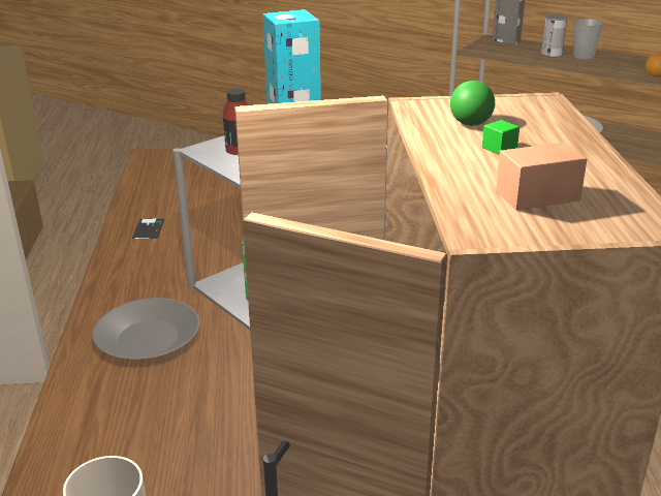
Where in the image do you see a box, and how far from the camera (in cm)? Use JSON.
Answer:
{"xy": [291, 57], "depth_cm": 132.6}

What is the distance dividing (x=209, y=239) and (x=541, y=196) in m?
1.11

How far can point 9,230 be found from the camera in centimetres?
243.2

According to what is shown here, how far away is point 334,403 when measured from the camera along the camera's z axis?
26.56 inches

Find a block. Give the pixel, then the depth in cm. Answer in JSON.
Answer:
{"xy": [540, 176], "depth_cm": 62.4}

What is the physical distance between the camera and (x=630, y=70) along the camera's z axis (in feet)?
8.10

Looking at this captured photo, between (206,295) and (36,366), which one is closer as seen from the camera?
(206,295)

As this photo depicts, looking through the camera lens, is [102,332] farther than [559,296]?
Yes

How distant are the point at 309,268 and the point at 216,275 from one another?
0.93m

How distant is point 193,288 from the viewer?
1.50 metres

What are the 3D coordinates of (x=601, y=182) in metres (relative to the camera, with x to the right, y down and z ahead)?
(0.225, -0.054, 0.677)

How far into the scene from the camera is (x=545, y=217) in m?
0.62

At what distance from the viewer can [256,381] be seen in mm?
702

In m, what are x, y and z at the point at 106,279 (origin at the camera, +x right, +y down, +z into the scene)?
(-0.421, 0.059, 1.534)

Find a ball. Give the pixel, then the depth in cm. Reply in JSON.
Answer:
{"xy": [472, 102], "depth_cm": 76.1}

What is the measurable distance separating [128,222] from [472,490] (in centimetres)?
120.5

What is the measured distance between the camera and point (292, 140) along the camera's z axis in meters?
0.86

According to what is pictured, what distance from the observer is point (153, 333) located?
137.6cm

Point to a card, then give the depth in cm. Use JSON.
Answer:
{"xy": [148, 228], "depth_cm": 170.5}

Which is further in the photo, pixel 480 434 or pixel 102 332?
pixel 102 332

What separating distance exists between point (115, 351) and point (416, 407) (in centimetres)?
79.6
